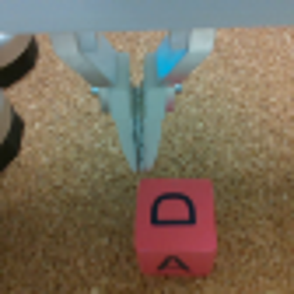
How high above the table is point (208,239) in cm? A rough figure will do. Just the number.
3
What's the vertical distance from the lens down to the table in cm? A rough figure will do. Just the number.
19
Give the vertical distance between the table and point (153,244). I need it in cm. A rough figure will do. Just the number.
3
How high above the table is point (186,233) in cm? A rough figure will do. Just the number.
3
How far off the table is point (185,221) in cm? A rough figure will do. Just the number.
3
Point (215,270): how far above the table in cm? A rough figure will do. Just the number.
0
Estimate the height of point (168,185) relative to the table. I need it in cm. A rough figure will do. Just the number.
3
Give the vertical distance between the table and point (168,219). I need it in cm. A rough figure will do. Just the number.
3
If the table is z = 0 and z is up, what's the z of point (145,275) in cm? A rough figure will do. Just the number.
0
